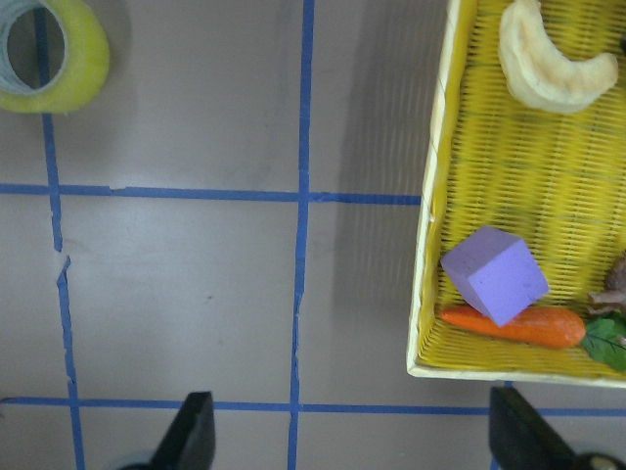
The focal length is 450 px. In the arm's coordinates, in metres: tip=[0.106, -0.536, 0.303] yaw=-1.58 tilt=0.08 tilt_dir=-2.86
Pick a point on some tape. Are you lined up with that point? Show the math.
Tape: pixel (79, 80)
Where the gripper would land: (322, 238)
Error right in the image ≈ -0.210 m
Error up in the image ≈ 0.155 m
Image right, in the arm's axes = (cos(yaw), sin(yaw)) = (cos(-1.58), sin(-1.58)) = (-0.009, -1.000)
Image up, in the arm's axes = (-sin(yaw), cos(yaw)) = (1.000, -0.009)
Move = error right · image right + error up · image up = -0.210 · (-0.009, -1.000) + 0.155 · (1.000, -0.009) = (0.157, 0.209) m
Goal = tip + move = (0.106, -0.536) + (0.157, 0.209) = (0.263, -0.327) m
Distance to move = √(0.157² + 0.209²) = 0.261 m
Lined up (within 0.02 m)? 0.261 ≥ 0.02, so no
